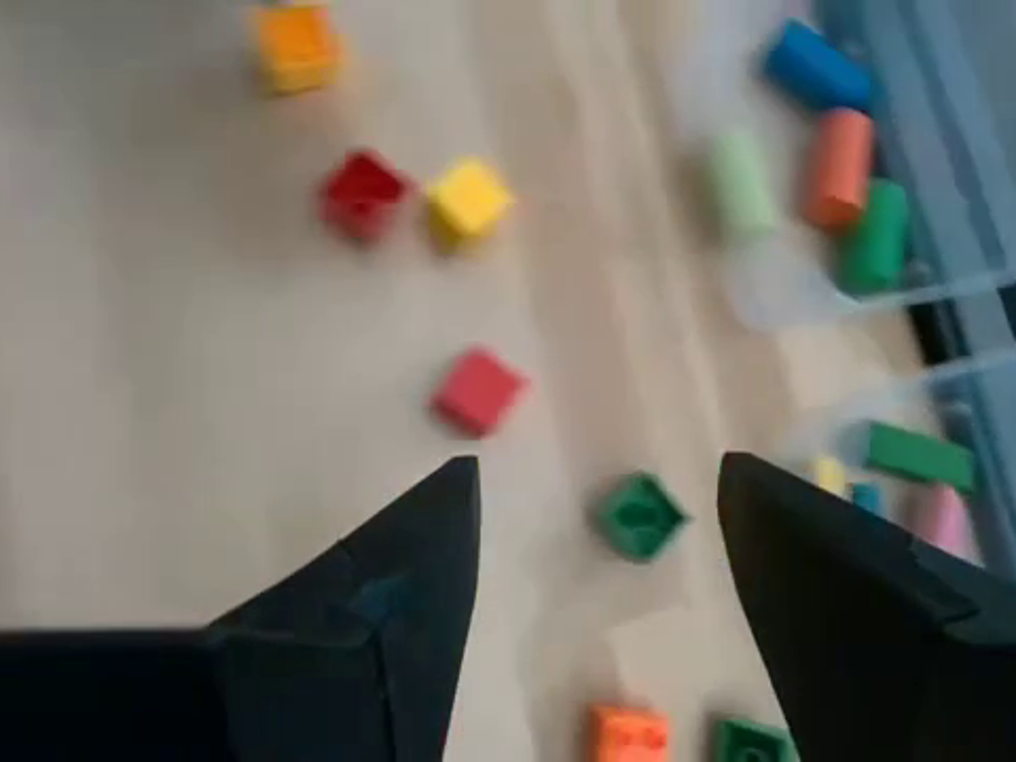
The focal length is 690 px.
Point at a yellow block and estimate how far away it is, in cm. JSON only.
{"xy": [299, 41], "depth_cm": 31.8}
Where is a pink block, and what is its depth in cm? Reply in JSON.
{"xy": [942, 519], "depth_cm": 37.4}
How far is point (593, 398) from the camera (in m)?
0.353
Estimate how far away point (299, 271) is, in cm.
32.1
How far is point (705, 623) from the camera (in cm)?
34.9
